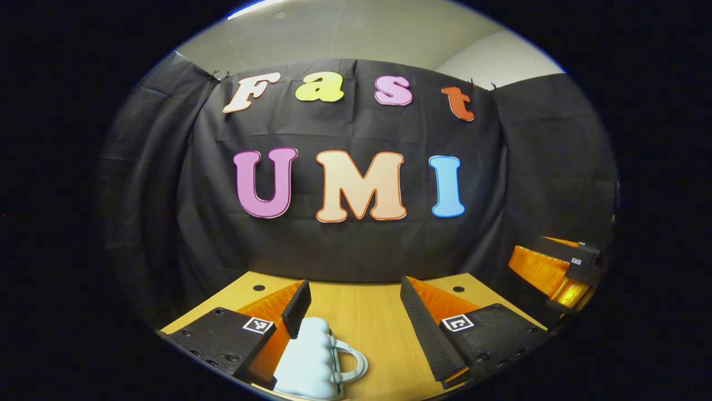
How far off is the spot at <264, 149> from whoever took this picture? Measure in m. It's 0.631 meters away.
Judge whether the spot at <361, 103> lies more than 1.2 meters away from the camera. No
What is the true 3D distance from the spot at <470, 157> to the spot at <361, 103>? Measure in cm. Straight line: 57.1 centimeters.
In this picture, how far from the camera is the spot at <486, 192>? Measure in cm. The depth is 67.5 centimeters.
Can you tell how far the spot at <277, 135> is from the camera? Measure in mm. Somewhere near 630 millimeters.
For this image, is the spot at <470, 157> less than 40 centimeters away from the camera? No
